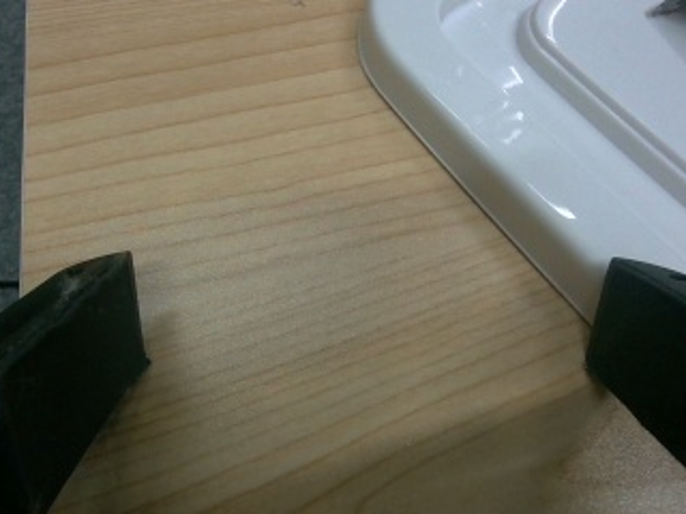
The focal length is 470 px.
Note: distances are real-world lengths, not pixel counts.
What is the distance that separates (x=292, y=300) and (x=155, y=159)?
53 mm

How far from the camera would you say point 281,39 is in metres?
0.136

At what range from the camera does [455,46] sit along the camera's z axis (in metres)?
0.130

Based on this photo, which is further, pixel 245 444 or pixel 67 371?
pixel 245 444

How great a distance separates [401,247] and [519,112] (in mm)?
43

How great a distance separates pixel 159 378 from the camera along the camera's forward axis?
0.096 metres

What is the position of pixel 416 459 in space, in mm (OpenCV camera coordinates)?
(14, 40, 92)

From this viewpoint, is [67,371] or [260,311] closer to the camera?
[67,371]

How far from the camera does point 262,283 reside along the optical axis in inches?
4.15

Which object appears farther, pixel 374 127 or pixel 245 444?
pixel 374 127

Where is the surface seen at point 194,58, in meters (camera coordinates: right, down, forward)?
(-0.043, -0.057, 0.132)

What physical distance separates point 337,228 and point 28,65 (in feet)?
0.335

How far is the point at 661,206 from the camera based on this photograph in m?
0.116

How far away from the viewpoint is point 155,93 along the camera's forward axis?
0.415 feet

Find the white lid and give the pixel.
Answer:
(509, 138)

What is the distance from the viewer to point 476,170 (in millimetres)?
112

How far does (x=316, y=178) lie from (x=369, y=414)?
58mm

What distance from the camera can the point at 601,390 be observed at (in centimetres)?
9.9
